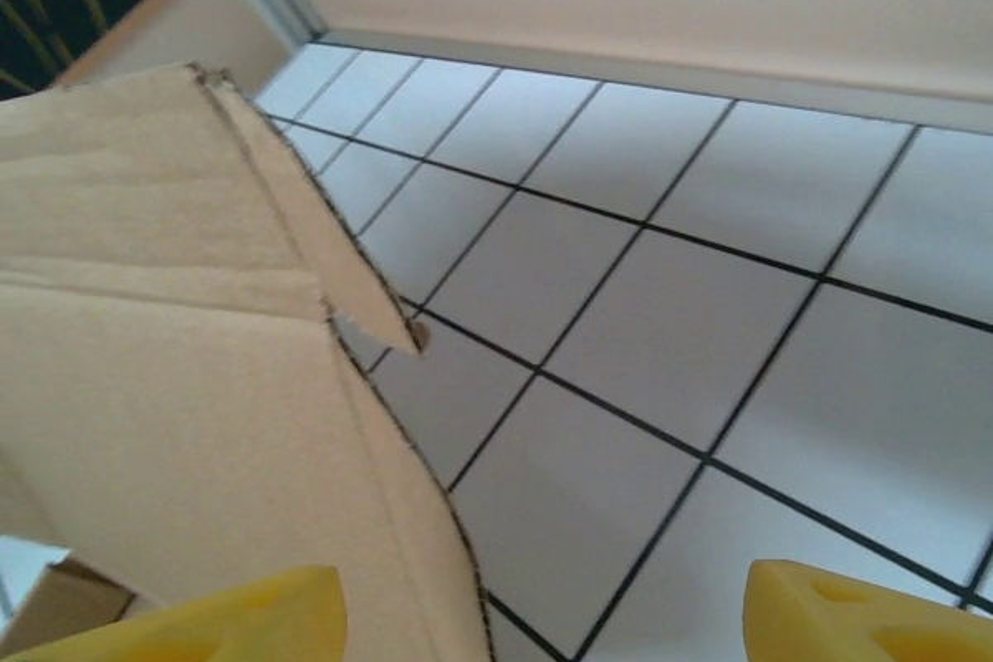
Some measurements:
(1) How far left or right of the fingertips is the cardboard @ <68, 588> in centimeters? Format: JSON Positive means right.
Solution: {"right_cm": -23.0}
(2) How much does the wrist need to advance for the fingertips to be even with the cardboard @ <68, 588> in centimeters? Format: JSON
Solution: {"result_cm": 16.6}
